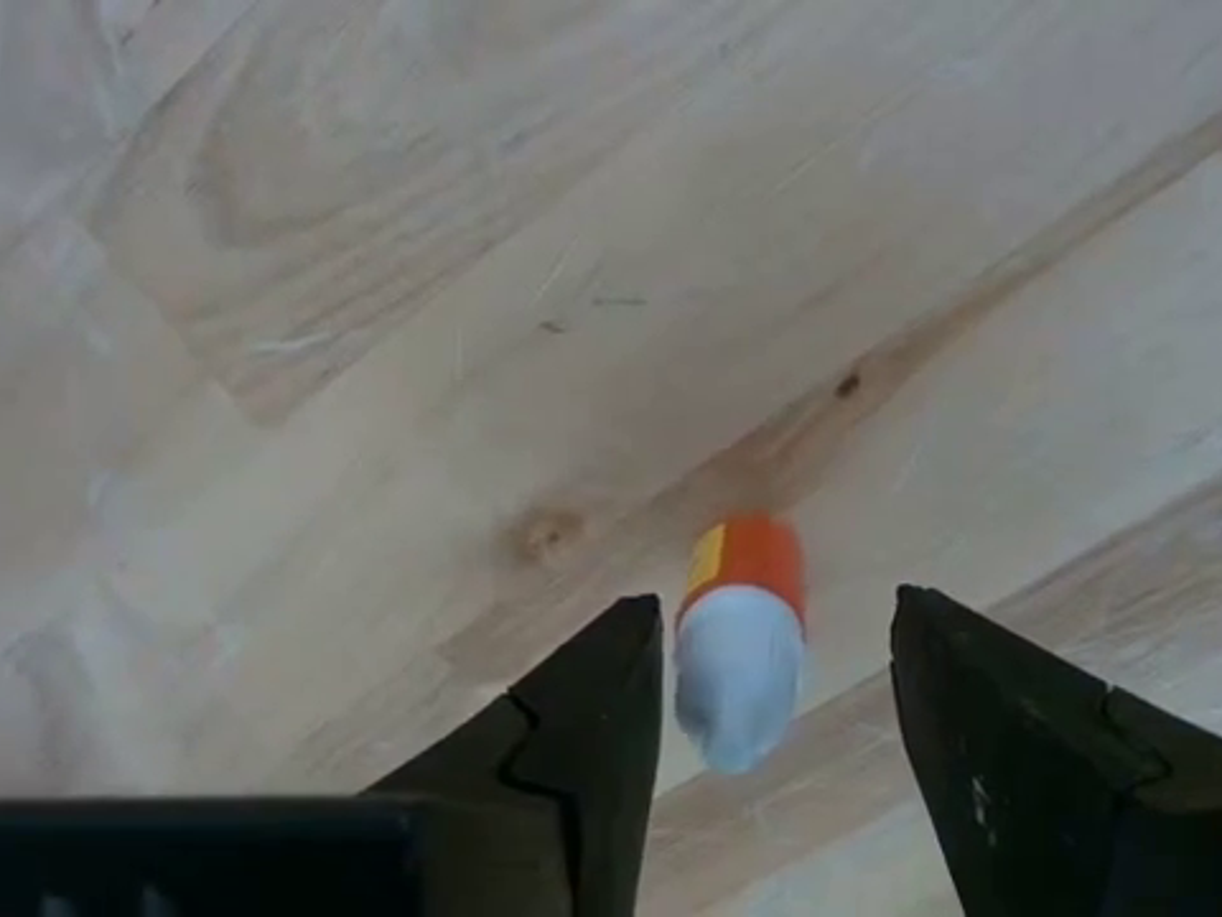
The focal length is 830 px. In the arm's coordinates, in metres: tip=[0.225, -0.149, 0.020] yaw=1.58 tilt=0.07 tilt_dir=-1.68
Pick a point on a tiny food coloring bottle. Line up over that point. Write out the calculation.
Tiny food coloring bottle: at (744, 574)
Where the gripper would land: (770, 611)
Gap right in the picture ≈ -0.003 m
Gap up in the picture ≈ 0.004 m
Picture right, in the arm's axes = (cos(yaw), sin(yaw)) = (cos(1.58), sin(1.58)) = (-0.009, 1.000)
Picture up, in the arm's axes = (-sin(yaw), cos(yaw)) = (-1.000, -0.009)
Move = gap right · picture right + gap up · picture up = -0.003 · (-0.009, 1.000) + 0.004 · (-1.000, -0.009) = (-0.004, -0.003) m
Target = tip + move = (0.225, -0.149) + (-0.004, -0.003) = (0.221, -0.152) m
Length of the move = √((-0.004)² + (-0.003)²) = 0.005 m
Already lined up (within 0.02 m)? 0.005 < 0.02, so yes
